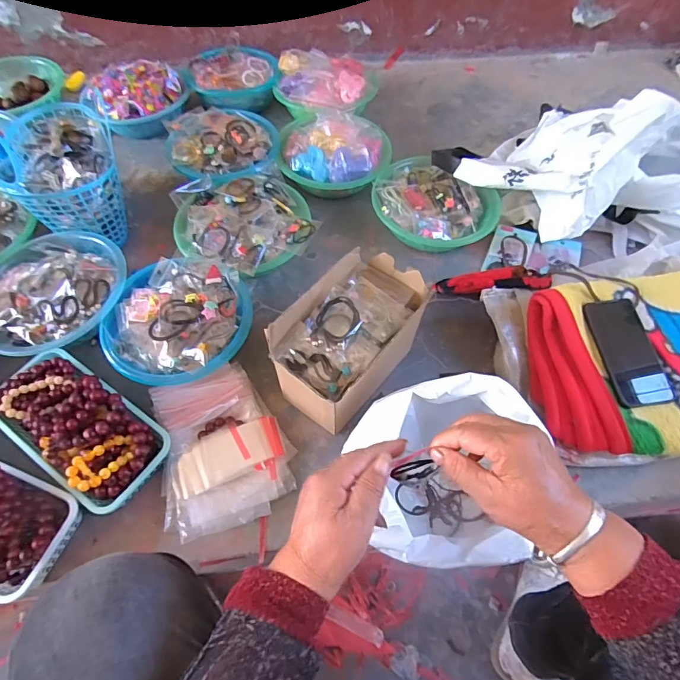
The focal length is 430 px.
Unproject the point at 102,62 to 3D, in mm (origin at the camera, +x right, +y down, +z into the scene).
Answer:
(-616, -719, 1116)

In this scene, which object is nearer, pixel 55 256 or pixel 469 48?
pixel 55 256

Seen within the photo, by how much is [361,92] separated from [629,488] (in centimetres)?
91.7

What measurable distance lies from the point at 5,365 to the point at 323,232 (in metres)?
0.59

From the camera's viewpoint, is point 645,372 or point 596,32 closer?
point 645,372

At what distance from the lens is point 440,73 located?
1189 millimetres

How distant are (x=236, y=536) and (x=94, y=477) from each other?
194 mm

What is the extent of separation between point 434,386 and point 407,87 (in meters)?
0.98

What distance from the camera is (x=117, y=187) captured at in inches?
30.13

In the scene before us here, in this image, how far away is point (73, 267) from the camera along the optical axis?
2.270 feet

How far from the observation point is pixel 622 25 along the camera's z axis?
1.24 meters

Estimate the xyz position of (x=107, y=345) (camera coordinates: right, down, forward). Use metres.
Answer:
(-0.338, 0.007, 0.626)

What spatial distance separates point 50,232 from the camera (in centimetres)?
78.4

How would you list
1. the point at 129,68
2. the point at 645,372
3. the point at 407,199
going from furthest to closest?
the point at 129,68 → the point at 407,199 → the point at 645,372

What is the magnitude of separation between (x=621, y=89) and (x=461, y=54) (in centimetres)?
44.8

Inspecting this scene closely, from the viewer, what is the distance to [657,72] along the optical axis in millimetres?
1224

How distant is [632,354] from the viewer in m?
0.63

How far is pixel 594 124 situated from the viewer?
2.476 feet

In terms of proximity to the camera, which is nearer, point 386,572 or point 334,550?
point 334,550

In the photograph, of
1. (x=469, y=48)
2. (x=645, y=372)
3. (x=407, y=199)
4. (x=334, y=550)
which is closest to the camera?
(x=334, y=550)

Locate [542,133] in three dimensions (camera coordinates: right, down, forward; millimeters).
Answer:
(414, -423, 881)

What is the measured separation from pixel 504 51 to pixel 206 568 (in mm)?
1463

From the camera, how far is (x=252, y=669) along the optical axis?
27.0 centimetres
